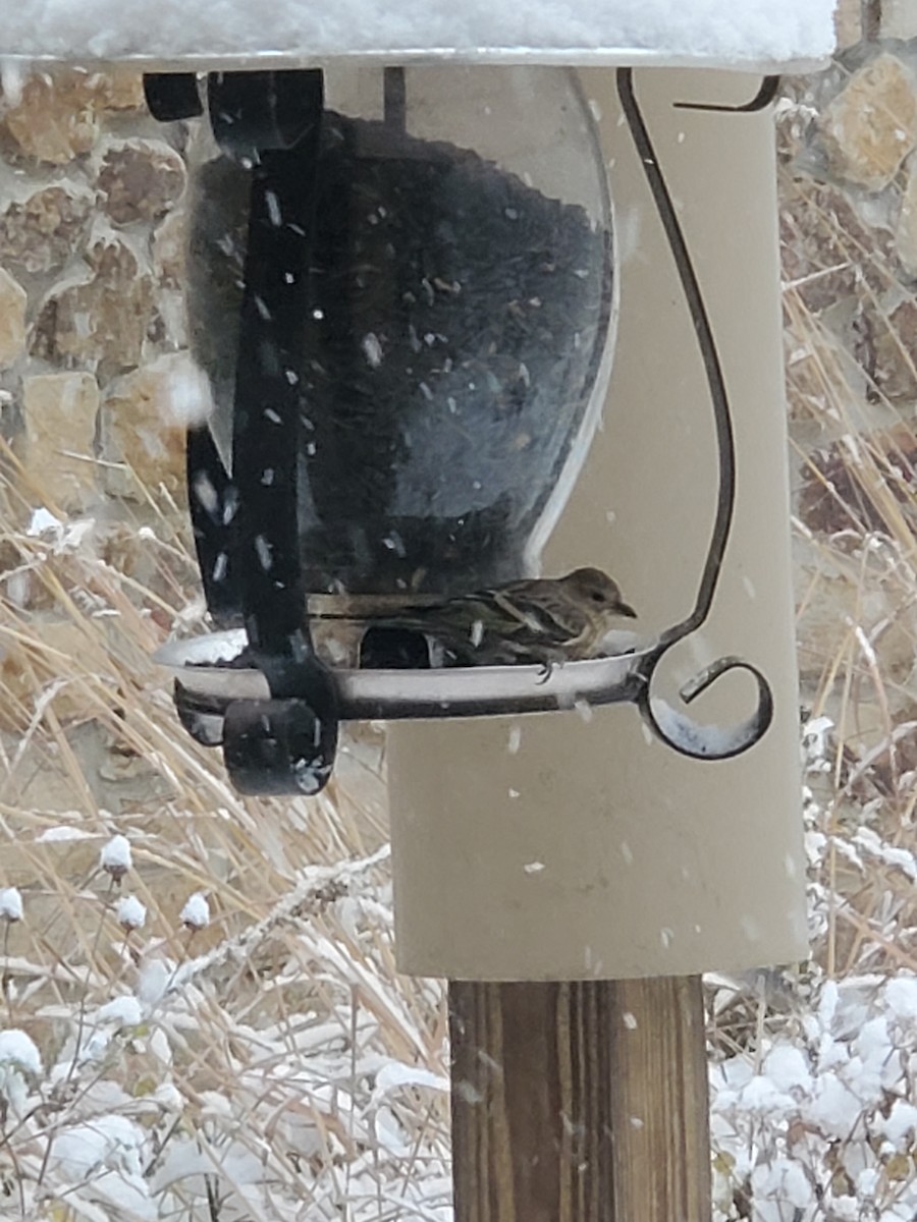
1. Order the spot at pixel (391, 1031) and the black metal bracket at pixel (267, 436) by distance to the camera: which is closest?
The black metal bracket at pixel (267, 436)
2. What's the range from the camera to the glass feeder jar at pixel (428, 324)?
Roughly 1.26 m
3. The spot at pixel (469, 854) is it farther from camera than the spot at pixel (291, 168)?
Yes
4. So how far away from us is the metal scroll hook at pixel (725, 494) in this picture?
Roughly 1.32 m
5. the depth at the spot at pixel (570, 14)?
Roughly 1.08 m
